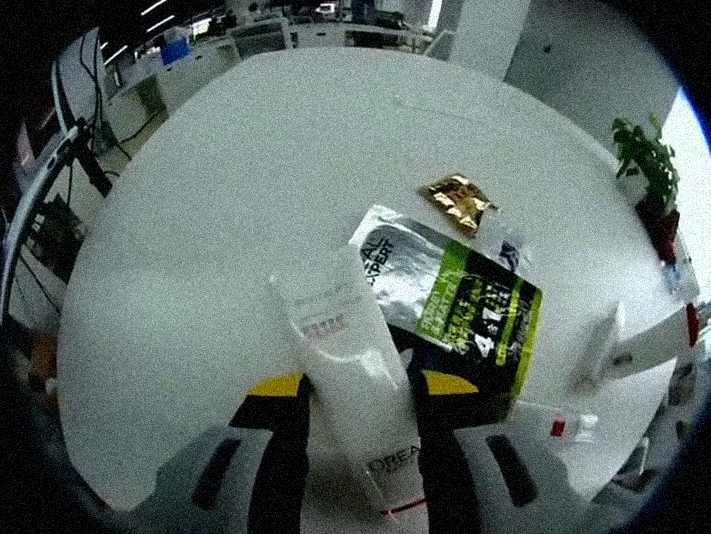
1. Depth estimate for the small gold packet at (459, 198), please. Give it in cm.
Approximately 19.8 centimeters.
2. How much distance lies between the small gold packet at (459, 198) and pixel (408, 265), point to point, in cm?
It comes to 9.5 centimeters.
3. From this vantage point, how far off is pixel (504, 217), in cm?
Pixel (504, 217) sits about 19.5 centimeters away.
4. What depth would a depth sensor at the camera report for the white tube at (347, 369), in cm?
About 10.2 centimeters from the camera.
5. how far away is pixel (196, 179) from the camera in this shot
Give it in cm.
Roughly 19.5 centimeters from the viewpoint.
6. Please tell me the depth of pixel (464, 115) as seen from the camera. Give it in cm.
That's 30.7 centimeters.
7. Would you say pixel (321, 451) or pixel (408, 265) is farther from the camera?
Pixel (408, 265) is the farther one.
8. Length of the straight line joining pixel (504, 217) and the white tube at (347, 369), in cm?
Just about 19.9 centimeters.
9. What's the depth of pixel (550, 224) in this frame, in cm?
Maybe 20.4 centimeters.
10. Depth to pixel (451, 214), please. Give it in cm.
18.8 centimeters from the camera.
